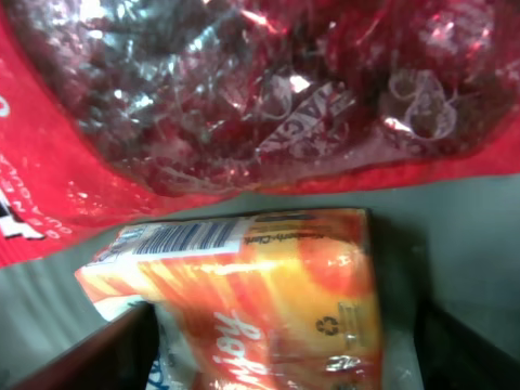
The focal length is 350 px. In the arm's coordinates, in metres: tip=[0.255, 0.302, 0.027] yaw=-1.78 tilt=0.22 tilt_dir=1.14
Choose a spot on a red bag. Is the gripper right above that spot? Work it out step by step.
Red bag: pixel (23, 171)
Spot straight below the gripper: (284, 320)
Offset right in the image ≈ -0.050 m
Offset up in the image ≈ 0.046 m
Image right, in the arm's axes = (cos(yaw), sin(yaw)) = (cos(-1.78), sin(-1.78)) = (-0.208, -0.978)
Image up, in the arm's axes = (-sin(yaw), cos(yaw)) = (0.978, -0.208)
Move = offset right × image right + offset up × image up = -0.050 × (-0.208, -0.978) + 0.046 × (0.978, -0.208) = (0.055, 0.039) m
New position = tip + move = (0.255, 0.302) + (0.055, 0.039) = (0.310, 0.341) m
Length of the move = √(0.055² + 0.039²) = 0.067 m
Lined up (within 0.02 m)? 0.067 ≥ 0.02, so no
